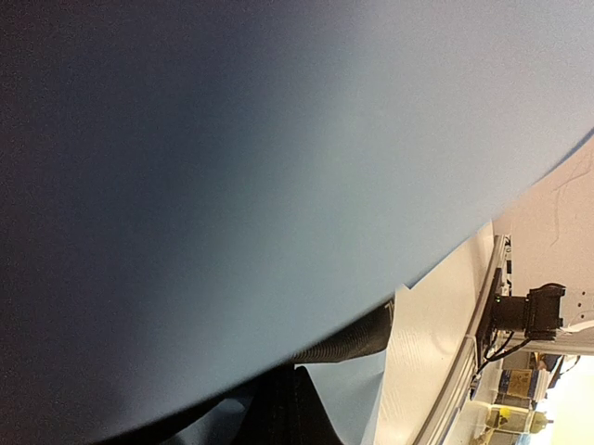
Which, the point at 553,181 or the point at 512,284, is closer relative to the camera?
the point at 553,181

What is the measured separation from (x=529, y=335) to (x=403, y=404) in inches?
12.80

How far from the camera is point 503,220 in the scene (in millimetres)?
551

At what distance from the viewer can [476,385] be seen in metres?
0.424

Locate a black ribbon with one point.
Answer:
(348, 346)

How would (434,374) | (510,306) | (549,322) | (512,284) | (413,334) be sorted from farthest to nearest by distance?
(512,284)
(510,306)
(549,322)
(434,374)
(413,334)

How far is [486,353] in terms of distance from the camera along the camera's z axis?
420mm

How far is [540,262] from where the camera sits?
0.526 metres

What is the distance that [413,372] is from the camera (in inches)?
10.06

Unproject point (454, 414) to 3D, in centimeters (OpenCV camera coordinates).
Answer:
(22.9, 27.5, 33.8)

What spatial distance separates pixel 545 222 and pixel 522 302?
0.636ft

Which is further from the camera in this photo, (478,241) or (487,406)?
(487,406)

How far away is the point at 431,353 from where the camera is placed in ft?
0.944

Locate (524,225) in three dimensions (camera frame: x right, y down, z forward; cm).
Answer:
(48.3, 1.8, 52.4)

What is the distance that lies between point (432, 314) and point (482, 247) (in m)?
0.255

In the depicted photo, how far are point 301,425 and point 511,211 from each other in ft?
2.144

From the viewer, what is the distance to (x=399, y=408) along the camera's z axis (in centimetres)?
23.9

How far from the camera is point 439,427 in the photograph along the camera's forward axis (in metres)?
0.300
